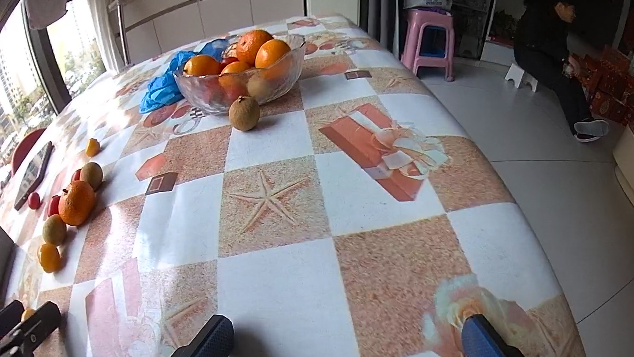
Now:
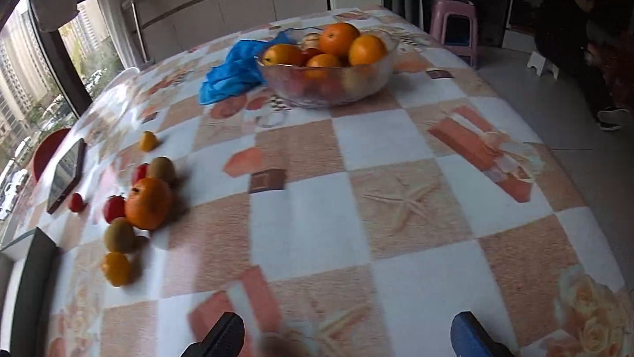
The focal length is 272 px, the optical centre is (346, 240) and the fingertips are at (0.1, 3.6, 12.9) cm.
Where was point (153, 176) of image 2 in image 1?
[83, 179]
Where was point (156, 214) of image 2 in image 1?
[79, 212]
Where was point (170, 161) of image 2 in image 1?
[99, 166]
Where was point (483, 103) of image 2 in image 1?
[393, 99]
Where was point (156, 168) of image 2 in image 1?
[86, 172]
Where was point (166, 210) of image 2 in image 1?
[88, 209]
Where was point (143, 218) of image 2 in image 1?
[69, 215]
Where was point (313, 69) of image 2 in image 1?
[223, 77]
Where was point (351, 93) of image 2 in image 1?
[255, 98]
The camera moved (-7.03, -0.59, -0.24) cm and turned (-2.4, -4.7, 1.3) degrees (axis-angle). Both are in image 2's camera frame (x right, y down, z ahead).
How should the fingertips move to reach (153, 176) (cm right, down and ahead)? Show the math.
Same point in image 1: (83, 179)
Lens distortion: too large to triangulate
Depth ≈ 16.5 cm
Right of the camera ≈ -14.8 cm
Down from the camera ≈ -4.9 cm
From the fingertips = (right, down, depth) - fingertips = (-14.8, -4.9, 16.5) - (0.1, 3.6, 12.9) = (-14.9, -8.5, 3.6) cm
If I closed now, would that point be between the fingertips? no
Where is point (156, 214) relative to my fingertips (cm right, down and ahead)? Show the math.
Same point in image 1: (79, 212)
Lens distortion: too large to triangulate
Depth ≈ 15.0 cm
Right of the camera ≈ -12.8 cm
Down from the camera ≈ -1.8 cm
From the fingertips = (right, down, depth) - fingertips = (-12.8, -1.8, 15.0) - (0.1, 3.6, 12.9) = (-12.9, -5.4, 2.1) cm
If I closed now, would that point be between the fingertips? no
